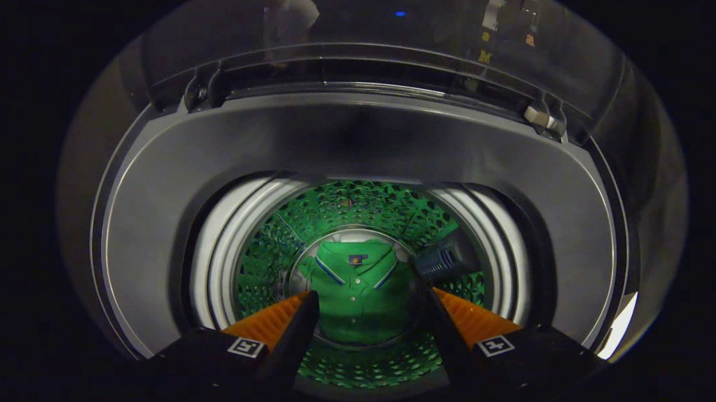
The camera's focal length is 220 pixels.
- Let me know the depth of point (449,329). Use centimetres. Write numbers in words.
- nine centimetres
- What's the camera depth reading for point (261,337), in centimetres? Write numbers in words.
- eight centimetres
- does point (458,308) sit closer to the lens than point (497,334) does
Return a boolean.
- false
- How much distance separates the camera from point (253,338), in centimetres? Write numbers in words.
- eight centimetres
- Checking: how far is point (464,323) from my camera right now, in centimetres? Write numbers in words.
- nine centimetres
